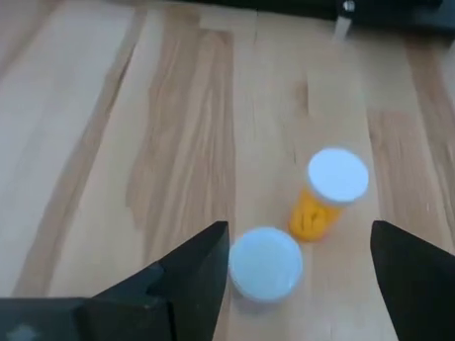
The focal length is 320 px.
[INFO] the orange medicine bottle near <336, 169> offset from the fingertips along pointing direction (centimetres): 3
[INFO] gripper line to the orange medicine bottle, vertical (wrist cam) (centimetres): up 1
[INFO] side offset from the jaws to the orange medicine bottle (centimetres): right 2
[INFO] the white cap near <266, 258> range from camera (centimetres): 12
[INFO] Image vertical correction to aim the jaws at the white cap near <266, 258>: down
